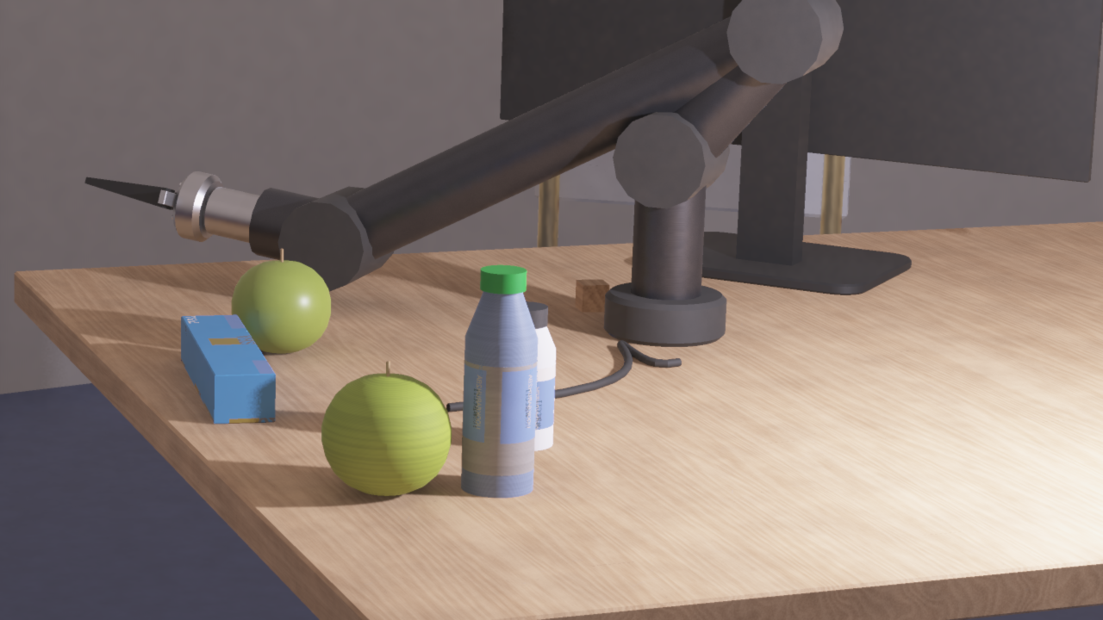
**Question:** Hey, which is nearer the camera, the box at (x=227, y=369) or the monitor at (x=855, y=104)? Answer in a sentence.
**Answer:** In this photo, of the box at (x=227, y=369) and the monitor at (x=855, y=104), the one closer to the camera is the box.

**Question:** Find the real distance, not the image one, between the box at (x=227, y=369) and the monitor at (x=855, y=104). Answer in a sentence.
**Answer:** distance from the box at (x=227, y=369) to the monitor at (x=855, y=104) is roughly 0.77m

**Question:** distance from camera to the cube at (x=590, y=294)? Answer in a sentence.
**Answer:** The z-distance from the camera to the cube at (x=590, y=294) is 2.37m.

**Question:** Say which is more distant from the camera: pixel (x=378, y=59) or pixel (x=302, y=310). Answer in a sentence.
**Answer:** Comparing pixel (x=378, y=59) with pixel (x=302, y=310), the object at greater depth is pixel (x=378, y=59).

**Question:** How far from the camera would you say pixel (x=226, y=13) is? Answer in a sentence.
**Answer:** The distance between the lens and pixel (x=226, y=13) is 5.39m.

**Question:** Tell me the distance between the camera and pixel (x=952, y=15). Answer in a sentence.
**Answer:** The photo places pixel (x=952, y=15) at a depth of 2.47m.

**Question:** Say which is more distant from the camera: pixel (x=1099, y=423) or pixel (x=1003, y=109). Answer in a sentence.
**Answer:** When pixel (x=1099, y=423) and pixel (x=1003, y=109) are compared by camera distance, the farther is pixel (x=1003, y=109).

